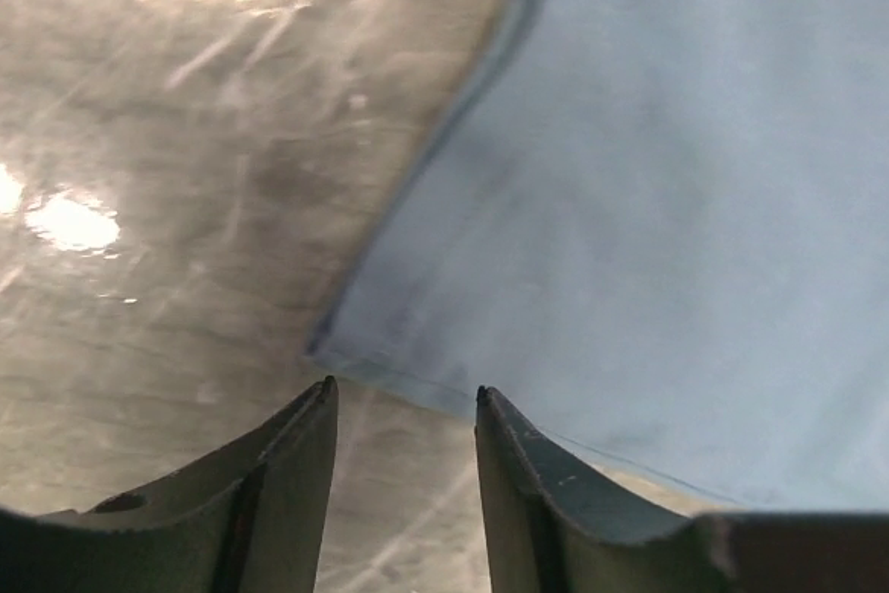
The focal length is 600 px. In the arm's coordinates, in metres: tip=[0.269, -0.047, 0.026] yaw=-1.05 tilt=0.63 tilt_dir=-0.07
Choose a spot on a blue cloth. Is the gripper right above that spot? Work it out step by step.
Blue cloth: pixel (649, 234)
Going straight down, the gripper lands at: (386, 371)
Error right in the picture ≈ 0.081 m
Error up in the picture ≈ 0.033 m
Picture right, in the arm's axes = (cos(yaw), sin(yaw)) = (cos(-1.05), sin(-1.05)) = (0.498, -0.867)
Picture up, in the arm's axes = (-sin(yaw), cos(yaw)) = (0.867, 0.498)
Move = error right × picture right + error up × picture up = 0.081 × (0.498, -0.867) + 0.033 × (0.867, 0.498) = (0.069, -0.054) m
Target = tip + move = (0.269, -0.047) + (0.069, -0.054) = (0.338, -0.101) m
Length of the move = √(0.069² + (-0.054)²) = 0.088 m
Lined up (within 0.02 m)? 0.088 ≥ 0.02, so no
